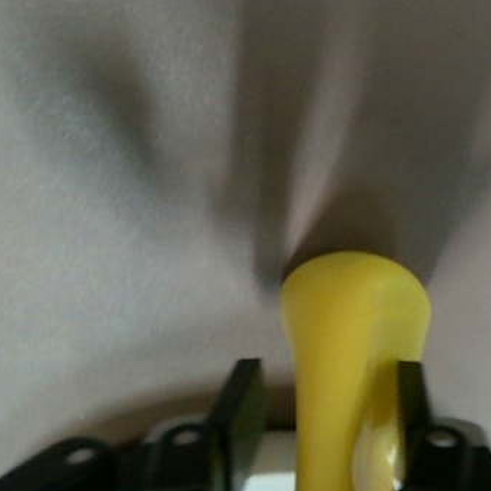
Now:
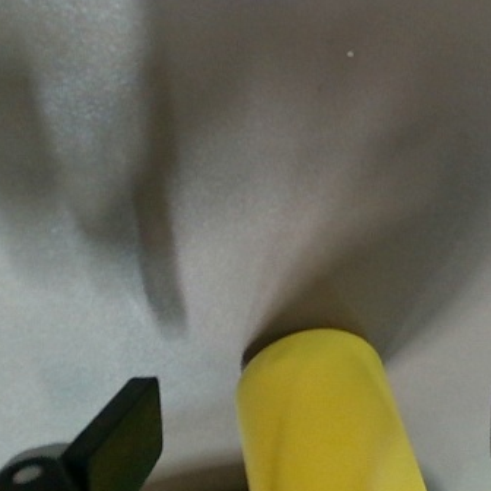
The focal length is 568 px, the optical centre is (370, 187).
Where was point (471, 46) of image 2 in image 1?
out of view
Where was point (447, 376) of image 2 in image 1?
[475, 299]
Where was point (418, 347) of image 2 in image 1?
[448, 264]
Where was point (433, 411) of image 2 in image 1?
[456, 338]
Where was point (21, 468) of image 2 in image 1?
on the gripper
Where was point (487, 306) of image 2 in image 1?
out of view
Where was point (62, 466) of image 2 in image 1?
on the gripper
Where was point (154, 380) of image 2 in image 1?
on the gripper
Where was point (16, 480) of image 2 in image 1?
on the gripper
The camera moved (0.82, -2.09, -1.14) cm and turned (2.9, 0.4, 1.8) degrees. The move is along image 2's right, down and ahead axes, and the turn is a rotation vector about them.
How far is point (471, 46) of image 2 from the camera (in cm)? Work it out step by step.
Same point in image 1: out of view, so can't triangulate
Depth ≈ 12.4 cm
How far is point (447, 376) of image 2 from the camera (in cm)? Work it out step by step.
Same point in image 1: (475, 299)
Lens distortion: small
Without the rotation = (475, 299) rotated by (-2.9, -0.4, -1.8) degrees = (476, 326)
Parallax in y = 326 − 376 = -50 px
Pixels from centre = 326 − 187 = 139 px
Depth = (focal length × move down − pixels from centre × move ahead) / parallax = (568 × (-2.09) − 139 × (-1.14)) / (-50) = (-1187.12 − (-158.46)) / (-50) = -1028.66 / (-50) = 20.6 cm
